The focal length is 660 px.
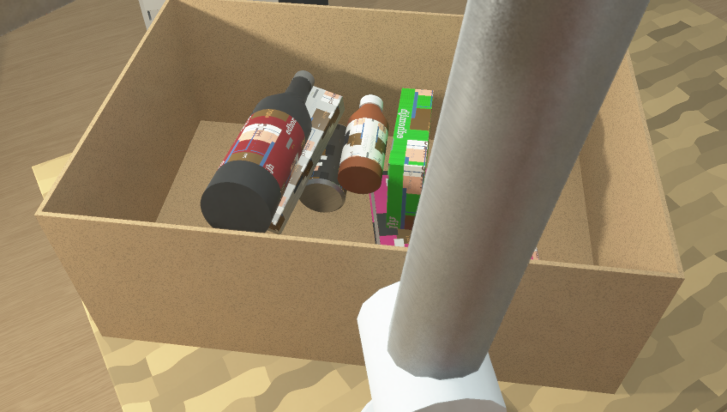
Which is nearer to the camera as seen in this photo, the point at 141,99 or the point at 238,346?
the point at 238,346

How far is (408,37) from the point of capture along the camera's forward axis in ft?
2.93

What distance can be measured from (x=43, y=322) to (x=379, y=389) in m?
1.40

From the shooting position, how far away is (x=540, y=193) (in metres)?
0.35

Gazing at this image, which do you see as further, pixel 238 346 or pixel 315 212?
pixel 315 212

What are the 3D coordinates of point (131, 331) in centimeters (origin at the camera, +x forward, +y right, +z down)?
(77.4, -27.2, 14.7)

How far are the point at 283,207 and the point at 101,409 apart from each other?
94.4cm

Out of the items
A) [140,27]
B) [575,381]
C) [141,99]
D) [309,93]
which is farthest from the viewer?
[140,27]

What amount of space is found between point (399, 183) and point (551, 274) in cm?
21.5

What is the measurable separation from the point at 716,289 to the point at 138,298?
0.70 metres

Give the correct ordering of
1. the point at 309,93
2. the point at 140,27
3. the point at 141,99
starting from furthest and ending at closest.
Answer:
the point at 140,27 → the point at 309,93 → the point at 141,99

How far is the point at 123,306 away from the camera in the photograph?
73.4 cm

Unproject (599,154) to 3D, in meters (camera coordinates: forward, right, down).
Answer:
(0.880, 0.315, -0.069)

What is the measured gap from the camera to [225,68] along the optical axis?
3.179ft

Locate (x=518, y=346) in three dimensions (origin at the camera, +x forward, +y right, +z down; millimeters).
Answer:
(693, 162, 147)

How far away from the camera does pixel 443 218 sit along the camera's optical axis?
380 millimetres

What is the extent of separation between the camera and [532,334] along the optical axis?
26.50 inches

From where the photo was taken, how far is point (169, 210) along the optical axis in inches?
36.34

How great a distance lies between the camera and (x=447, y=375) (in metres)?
0.48

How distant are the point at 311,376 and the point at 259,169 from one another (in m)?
0.25

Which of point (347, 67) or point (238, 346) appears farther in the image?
point (347, 67)

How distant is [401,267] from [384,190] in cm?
20.5

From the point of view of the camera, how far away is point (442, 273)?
0.41 metres
